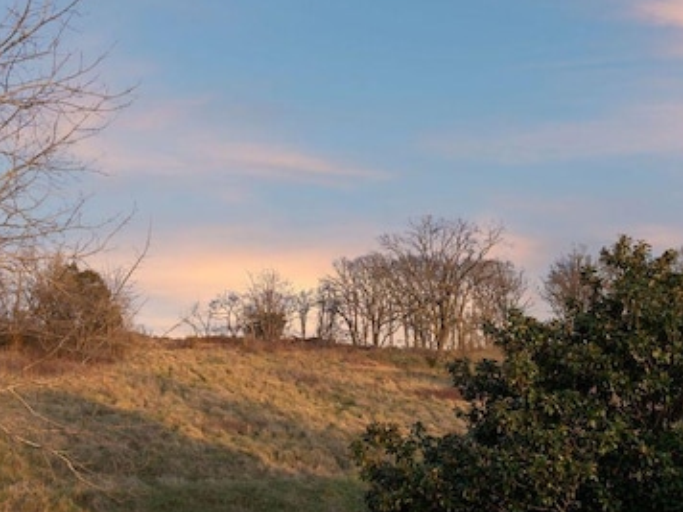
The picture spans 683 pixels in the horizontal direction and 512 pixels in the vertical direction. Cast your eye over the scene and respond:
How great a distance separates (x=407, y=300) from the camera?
6652cm

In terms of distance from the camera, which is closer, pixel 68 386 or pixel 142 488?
pixel 142 488

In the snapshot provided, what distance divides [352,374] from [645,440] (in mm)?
37088

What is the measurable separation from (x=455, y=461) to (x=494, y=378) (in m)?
1.07

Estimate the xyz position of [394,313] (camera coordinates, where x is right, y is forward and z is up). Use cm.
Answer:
(427, 6730, -469)

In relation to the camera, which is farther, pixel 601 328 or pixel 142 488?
pixel 142 488

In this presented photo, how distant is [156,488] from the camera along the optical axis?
796 inches

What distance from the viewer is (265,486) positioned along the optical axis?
20939 mm

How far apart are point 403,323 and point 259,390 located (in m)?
31.7

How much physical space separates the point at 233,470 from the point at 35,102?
1567 cm

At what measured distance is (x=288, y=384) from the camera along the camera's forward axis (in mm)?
38649

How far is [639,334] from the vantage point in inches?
304

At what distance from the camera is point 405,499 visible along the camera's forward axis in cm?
841

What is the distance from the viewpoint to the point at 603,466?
751cm

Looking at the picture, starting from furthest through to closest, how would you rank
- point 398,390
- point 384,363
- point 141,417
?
1. point 384,363
2. point 398,390
3. point 141,417

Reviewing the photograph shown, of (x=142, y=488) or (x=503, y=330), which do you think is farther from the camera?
(x=142, y=488)

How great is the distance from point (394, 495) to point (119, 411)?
21.5 m

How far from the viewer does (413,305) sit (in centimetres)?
6607

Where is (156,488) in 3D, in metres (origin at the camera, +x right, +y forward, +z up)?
(-4.51, 20.22, -5.67)

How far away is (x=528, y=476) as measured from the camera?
7.30 m

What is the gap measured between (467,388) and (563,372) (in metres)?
1.36

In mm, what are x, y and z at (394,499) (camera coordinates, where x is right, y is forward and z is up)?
(537, 8405, -2478)

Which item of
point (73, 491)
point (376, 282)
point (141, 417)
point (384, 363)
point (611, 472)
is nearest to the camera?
point (611, 472)
